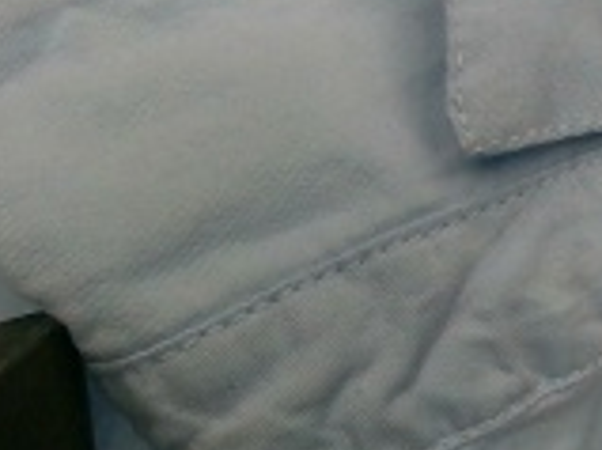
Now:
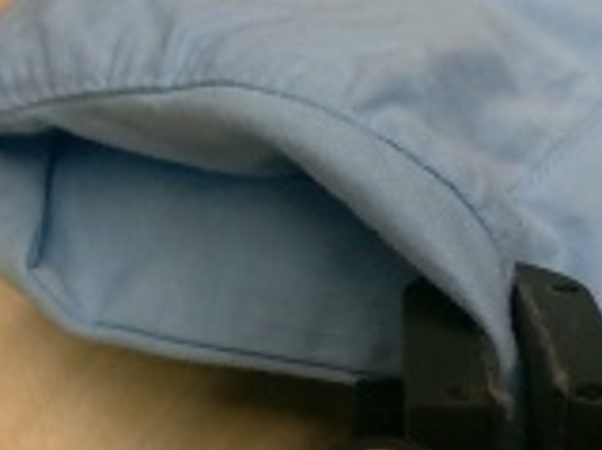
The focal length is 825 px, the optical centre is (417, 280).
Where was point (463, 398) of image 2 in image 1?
on the gripper
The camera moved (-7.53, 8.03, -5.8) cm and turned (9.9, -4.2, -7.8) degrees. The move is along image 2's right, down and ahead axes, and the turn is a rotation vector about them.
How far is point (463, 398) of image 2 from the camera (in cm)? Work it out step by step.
Same point in image 1: it moves with the camera, so can't triangulate
Depth by eye ≈ 8.0 cm
